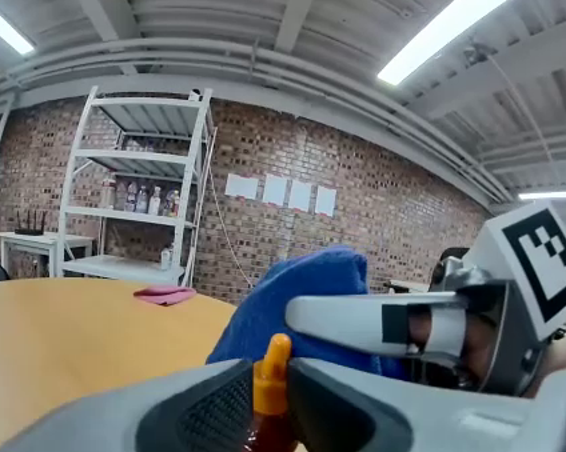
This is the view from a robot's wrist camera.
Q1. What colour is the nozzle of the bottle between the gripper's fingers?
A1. Orange

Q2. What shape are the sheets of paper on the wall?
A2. Rectangular

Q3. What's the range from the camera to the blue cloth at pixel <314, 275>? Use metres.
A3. 0.13

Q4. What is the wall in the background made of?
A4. Brick

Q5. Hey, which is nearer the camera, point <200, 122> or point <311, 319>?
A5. point <311, 319>

